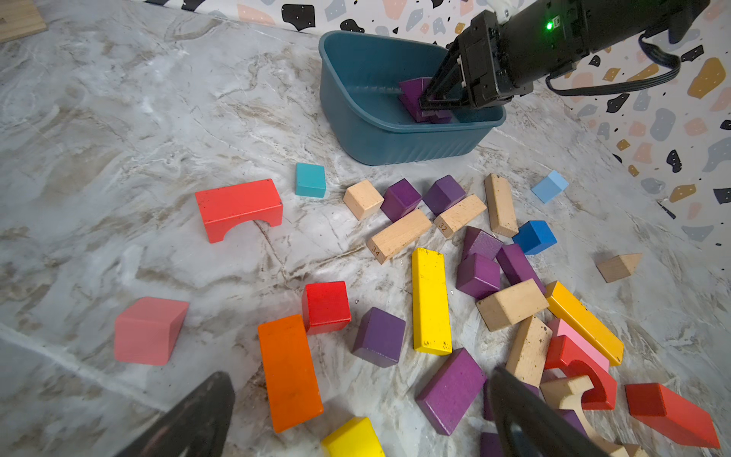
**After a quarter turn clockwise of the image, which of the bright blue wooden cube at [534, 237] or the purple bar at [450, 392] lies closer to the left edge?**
the purple bar

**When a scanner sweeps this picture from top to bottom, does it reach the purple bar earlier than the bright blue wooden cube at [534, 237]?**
no

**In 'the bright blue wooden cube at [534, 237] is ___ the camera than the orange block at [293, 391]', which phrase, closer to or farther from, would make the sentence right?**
farther from

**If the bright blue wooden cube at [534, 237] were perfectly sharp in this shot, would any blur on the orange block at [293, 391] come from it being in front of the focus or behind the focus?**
in front of the focus

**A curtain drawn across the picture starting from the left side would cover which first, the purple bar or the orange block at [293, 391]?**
the orange block

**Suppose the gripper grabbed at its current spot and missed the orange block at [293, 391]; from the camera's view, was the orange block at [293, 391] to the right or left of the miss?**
left

